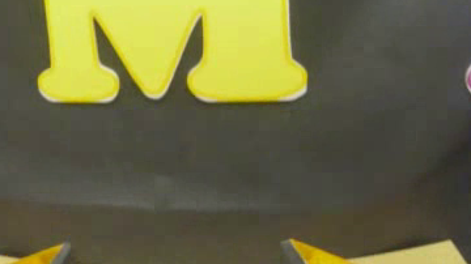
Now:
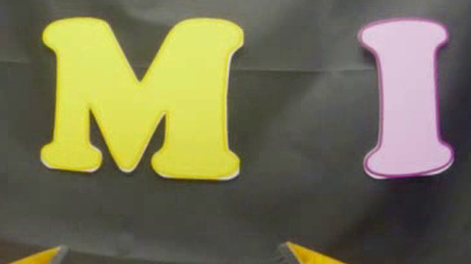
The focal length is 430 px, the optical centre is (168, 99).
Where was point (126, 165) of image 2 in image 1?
[153, 89]
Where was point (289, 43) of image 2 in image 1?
out of view
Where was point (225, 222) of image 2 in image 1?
[290, 157]
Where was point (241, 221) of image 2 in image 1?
[310, 155]
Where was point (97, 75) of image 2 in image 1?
out of view
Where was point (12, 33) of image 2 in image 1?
out of view
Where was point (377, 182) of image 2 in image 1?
out of view
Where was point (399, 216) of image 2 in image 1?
out of view
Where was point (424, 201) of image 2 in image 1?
out of view
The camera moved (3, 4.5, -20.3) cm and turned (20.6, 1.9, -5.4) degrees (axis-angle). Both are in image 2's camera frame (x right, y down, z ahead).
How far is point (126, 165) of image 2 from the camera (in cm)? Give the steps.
Same point in image 1: (153, 89)
Lens distortion: too large to triangulate
Depth by eye ≈ 68.1 cm
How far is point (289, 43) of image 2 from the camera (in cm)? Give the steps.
Same point in image 1: out of view, so can't triangulate
Depth by eye ≈ 66.0 cm
